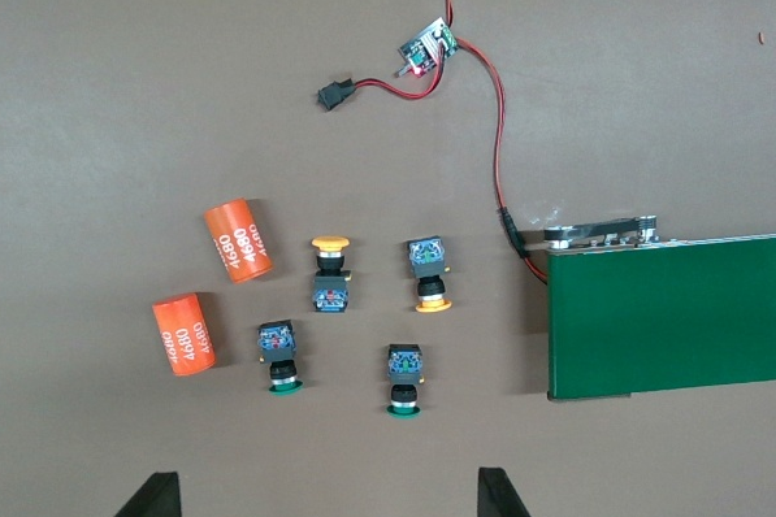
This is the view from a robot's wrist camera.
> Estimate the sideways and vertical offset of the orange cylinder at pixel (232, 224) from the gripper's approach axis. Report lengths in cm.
Left 12.3 cm and up 10.0 cm
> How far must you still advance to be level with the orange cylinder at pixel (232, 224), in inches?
13.8 in
